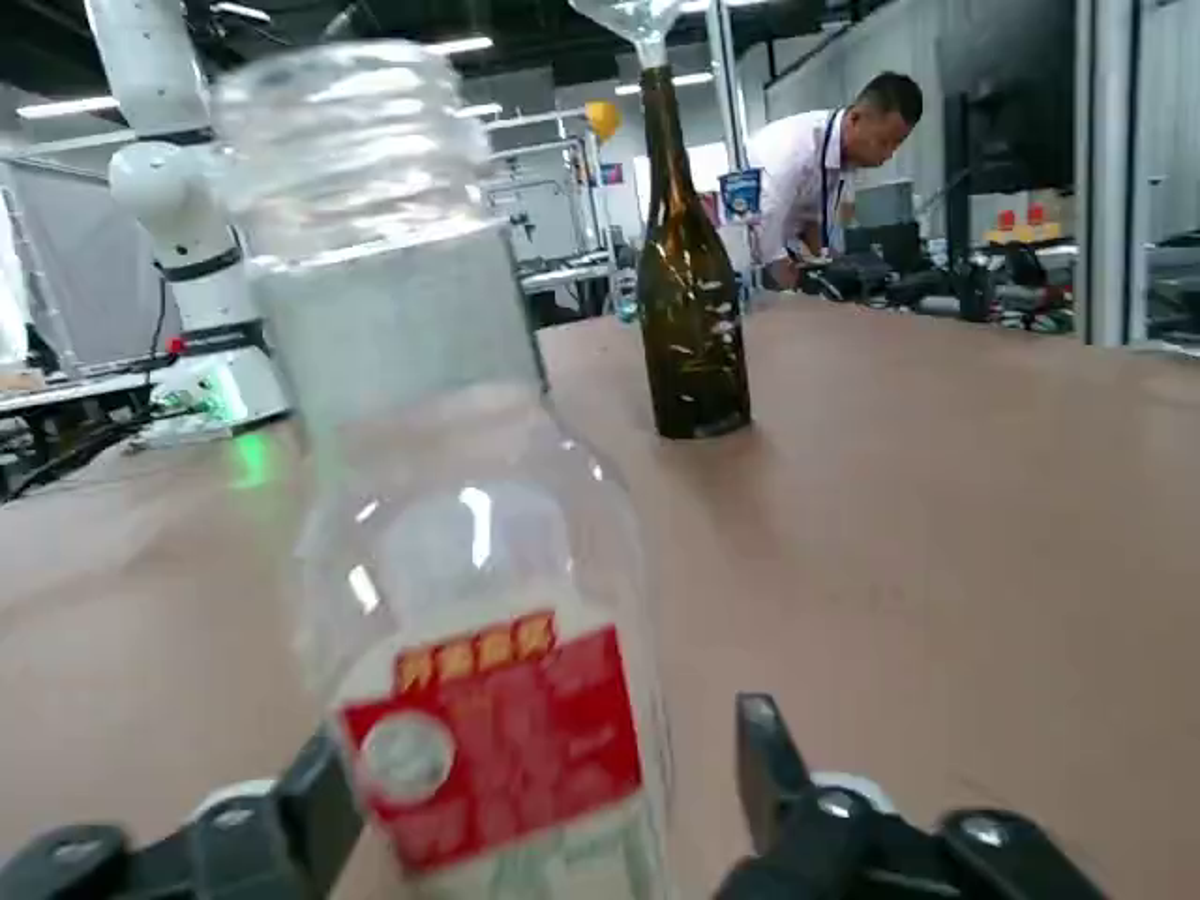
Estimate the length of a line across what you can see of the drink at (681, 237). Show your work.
True size ≈ 29.2 cm
Edges: (663, 66), (703, 435)
Size in the image = √((703 − 663)² + (435 − 66)²) = 371 px
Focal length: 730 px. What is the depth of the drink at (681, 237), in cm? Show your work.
Depth = focal length × true size / size in the image = 730 × 29.2 / 371 = 57.5 cm
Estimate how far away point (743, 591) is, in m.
0.35
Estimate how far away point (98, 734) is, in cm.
32.1
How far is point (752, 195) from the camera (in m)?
1.40
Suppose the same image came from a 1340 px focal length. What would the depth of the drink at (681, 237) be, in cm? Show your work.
Depth = focal length × true size / size in the image = 1340 × 29.2 / 371 = 105.5 cm
